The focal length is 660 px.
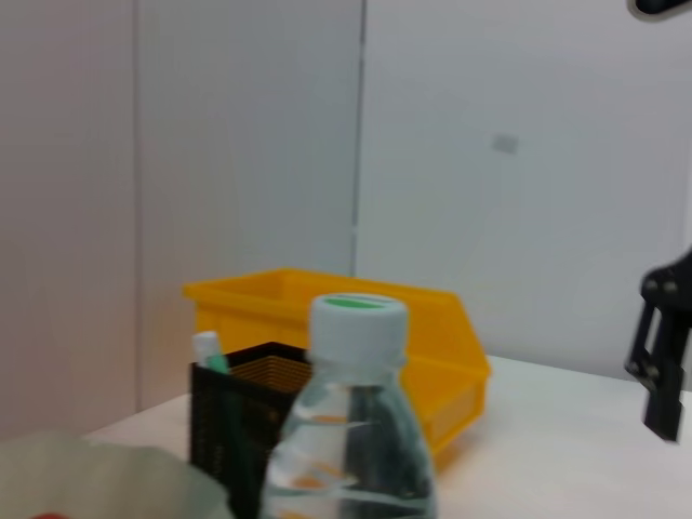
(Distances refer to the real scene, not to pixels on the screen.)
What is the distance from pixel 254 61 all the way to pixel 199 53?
8.5 centimetres

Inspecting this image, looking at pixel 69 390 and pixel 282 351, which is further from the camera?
pixel 69 390

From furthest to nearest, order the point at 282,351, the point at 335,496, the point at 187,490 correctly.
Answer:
the point at 282,351
the point at 187,490
the point at 335,496

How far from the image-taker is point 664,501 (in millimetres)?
477

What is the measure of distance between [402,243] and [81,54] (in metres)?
0.506

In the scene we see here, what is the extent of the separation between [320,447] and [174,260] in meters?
0.429

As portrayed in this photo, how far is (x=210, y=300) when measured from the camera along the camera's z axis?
1.715ft

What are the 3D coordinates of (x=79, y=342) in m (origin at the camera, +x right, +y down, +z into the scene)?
(-0.203, 0.062, 0.520)

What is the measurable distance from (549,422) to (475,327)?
0.848 ft

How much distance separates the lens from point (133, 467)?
37.3cm

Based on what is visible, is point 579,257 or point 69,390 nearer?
point 69,390

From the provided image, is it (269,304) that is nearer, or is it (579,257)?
(269,304)

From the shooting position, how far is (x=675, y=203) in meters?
0.754

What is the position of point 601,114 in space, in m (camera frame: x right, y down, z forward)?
(0.307, -0.174, 0.775)

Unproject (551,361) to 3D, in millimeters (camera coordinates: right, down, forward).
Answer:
(268, 124, 832)

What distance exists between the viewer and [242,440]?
1.142ft

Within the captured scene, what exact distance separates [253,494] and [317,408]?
0.159 metres

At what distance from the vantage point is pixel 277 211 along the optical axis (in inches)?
29.33

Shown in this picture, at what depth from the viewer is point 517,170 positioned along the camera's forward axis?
0.823 metres

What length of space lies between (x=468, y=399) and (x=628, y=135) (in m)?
0.421

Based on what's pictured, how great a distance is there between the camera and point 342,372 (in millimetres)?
207

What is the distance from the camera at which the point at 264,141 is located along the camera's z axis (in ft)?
2.332

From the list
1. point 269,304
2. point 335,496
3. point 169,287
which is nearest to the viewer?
point 335,496
